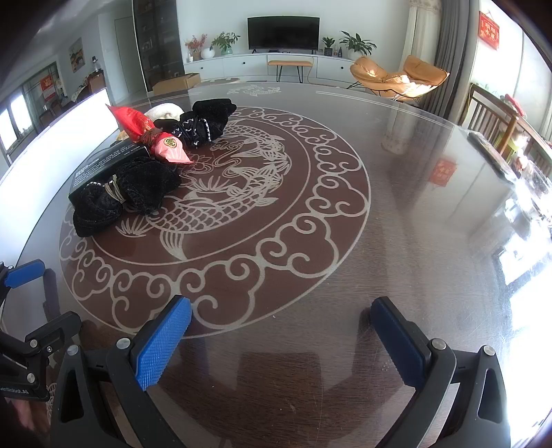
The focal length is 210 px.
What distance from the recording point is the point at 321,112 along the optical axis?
0.276 m

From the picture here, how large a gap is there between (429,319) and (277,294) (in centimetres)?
10.0

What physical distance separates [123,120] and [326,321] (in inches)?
9.74

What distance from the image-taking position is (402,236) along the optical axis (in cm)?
14.3

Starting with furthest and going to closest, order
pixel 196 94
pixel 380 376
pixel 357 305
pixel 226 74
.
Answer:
pixel 226 74
pixel 196 94
pixel 357 305
pixel 380 376

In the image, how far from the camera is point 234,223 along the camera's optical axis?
149mm

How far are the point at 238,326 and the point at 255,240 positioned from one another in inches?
2.26

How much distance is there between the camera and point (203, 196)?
0.167m

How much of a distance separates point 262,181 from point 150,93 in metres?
3.628

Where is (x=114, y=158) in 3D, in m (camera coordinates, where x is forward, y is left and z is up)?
(0.157, 0.168, 0.080)

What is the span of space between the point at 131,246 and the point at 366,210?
188 millimetres

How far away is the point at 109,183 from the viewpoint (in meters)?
0.132

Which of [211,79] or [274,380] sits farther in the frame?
[211,79]

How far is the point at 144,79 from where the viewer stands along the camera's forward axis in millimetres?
2102

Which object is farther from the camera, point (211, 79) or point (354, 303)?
point (211, 79)

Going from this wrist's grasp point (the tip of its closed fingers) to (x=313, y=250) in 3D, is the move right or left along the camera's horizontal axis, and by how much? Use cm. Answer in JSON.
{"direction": "right", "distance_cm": 2.1}

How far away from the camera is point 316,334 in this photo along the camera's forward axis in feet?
0.343

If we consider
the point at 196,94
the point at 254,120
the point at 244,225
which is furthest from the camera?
the point at 196,94

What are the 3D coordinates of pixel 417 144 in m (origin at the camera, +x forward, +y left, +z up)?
(0.237, -0.198, 0.132)

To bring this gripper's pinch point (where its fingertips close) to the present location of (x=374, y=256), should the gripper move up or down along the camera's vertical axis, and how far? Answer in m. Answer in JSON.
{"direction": "up", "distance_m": 0.023}

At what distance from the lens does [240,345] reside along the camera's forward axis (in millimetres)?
101

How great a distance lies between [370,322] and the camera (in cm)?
10.7

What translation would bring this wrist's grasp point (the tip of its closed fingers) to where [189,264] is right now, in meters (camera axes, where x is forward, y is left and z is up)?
(0.000, 0.060, 0.019)

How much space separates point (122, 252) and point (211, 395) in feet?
0.404

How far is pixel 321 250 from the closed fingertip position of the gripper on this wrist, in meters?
0.039

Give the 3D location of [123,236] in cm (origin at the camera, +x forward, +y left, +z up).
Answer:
(14.3, 13.0, 0.0)

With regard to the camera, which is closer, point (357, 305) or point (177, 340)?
point (177, 340)
